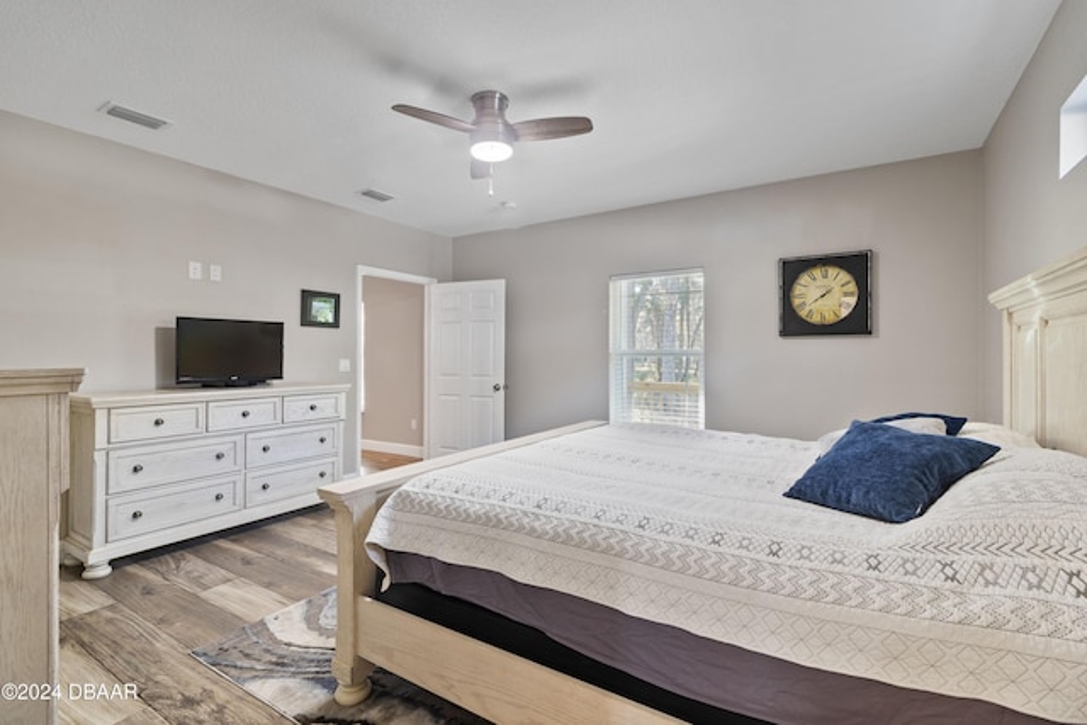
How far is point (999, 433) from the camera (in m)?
1.71
